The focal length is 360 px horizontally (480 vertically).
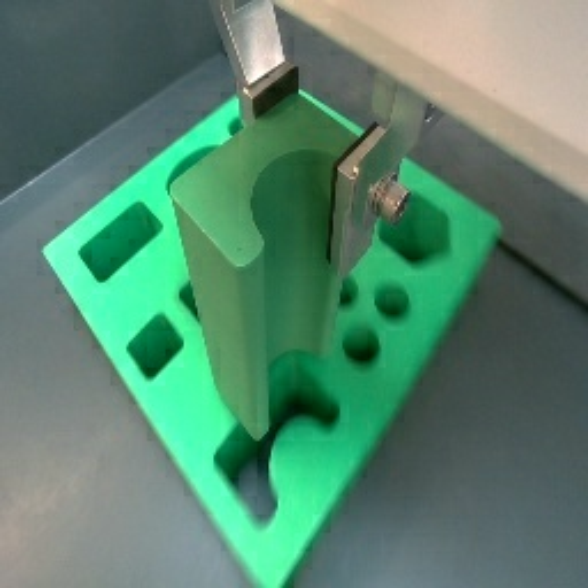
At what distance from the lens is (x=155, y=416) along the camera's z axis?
0.191 m

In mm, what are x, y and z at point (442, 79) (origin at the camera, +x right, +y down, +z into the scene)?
(30, -31, 69)

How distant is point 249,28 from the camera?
0.119m

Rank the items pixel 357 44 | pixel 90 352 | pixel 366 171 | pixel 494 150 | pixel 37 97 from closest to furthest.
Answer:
pixel 357 44, pixel 366 171, pixel 90 352, pixel 494 150, pixel 37 97

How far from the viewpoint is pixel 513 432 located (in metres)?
0.231

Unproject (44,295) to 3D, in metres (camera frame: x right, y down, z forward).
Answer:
(-0.200, 0.001, 0.292)

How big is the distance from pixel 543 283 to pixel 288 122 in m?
0.260

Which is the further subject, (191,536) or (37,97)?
(37,97)

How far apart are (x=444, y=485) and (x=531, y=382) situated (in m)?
0.089

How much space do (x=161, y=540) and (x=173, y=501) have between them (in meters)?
0.017

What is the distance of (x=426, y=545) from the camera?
0.668ft

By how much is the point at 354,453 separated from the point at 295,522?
0.127 feet

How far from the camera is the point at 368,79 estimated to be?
34.4cm

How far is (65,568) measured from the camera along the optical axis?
20.4 cm

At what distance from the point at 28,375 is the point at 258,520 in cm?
18.8

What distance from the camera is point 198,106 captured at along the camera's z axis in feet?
1.325

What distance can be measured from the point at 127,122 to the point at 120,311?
0.790 ft

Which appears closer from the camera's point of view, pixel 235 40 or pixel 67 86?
pixel 235 40

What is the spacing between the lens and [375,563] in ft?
0.657

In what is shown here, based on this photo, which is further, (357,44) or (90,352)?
(90,352)

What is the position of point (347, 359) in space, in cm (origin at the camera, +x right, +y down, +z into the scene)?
(3.4, 2.8, 20.4)

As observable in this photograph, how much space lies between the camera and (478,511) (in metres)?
0.211

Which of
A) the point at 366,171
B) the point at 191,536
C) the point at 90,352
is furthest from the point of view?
the point at 90,352
